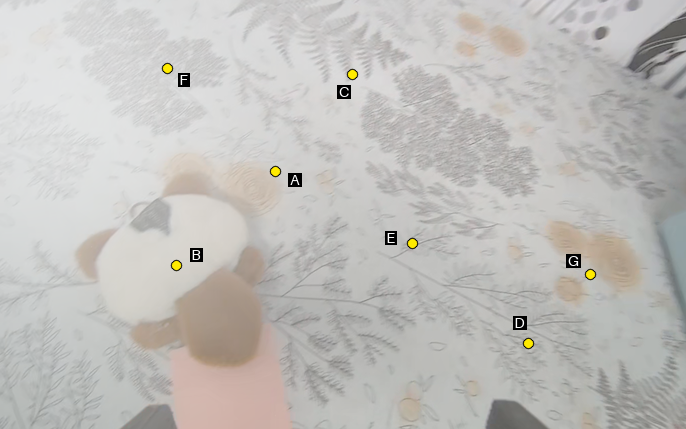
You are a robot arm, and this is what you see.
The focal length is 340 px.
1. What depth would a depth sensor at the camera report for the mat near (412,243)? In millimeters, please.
235 mm.
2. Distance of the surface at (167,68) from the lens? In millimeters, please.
245 mm.
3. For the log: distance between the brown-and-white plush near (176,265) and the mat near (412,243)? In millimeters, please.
147 mm.
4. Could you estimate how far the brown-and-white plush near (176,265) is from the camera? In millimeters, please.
158 mm.
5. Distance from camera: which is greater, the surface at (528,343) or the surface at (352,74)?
The surface at (352,74).
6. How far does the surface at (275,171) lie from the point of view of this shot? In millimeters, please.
231 mm.
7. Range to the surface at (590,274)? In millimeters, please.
261 mm.
